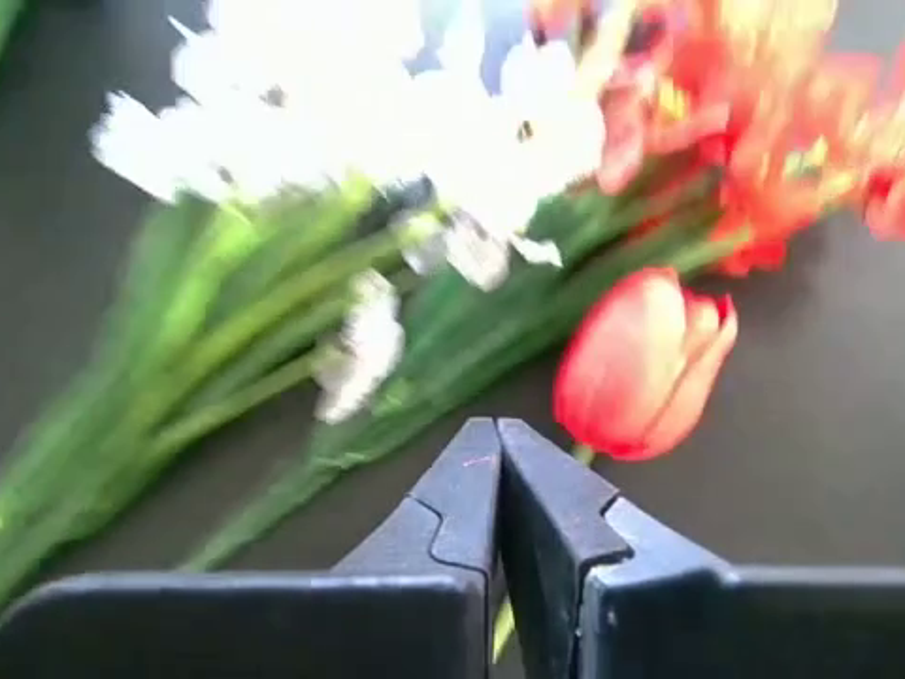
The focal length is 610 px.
(1) If the white bloom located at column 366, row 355 were turned to face toward the red flower located at column 651, row 346, which way would it face in the image, right or left?
Solution: Right
(2) Which way would a fan aimed from the red flower located at column 651, row 346 at the white bloom push the air, left or right as seen by the camera?
Solution: Left
